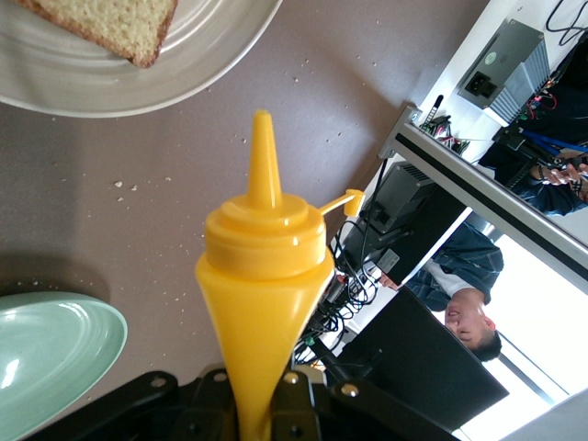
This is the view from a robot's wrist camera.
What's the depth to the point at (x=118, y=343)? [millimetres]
roughly 337 mm
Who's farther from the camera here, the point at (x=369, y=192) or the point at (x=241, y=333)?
the point at (x=369, y=192)
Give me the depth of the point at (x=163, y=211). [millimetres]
roughly 300 mm
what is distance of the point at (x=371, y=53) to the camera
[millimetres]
roughly 352 mm
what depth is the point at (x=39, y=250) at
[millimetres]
roughly 240 mm
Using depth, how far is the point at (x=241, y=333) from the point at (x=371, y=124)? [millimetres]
roughly 401 mm
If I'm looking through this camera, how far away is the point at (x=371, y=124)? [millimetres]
roughly 452 mm
